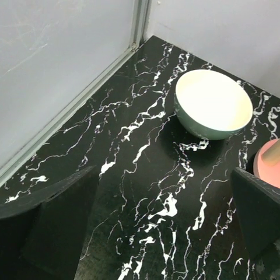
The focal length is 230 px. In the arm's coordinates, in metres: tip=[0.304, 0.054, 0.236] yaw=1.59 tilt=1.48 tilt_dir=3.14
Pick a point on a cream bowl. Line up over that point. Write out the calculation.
Cream bowl: at (213, 104)
Where the gripper would land: (130, 241)
Error right in the image ≈ 0.146 m
Error up in the image ≈ 0.271 m
Image right, in the arm's axes = (cos(yaw), sin(yaw)) = (cos(1.59), sin(1.59)) = (-0.019, 1.000)
Image up, in the arm's axes = (-sin(yaw), cos(yaw)) = (-1.000, -0.019)
Move = error right × image right + error up × image up = 0.146 × (-0.019, 1.000) + 0.271 × (-1.000, -0.019) = (-0.274, 0.141) m
Target = tip + move = (0.304, 0.054) + (-0.274, 0.141) = (0.030, 0.195) m
Distance to move = √((-0.274)² + 0.141²) = 0.308 m
Lined up before moving (within 0.02 m)? 0.308 ≥ 0.02, so no
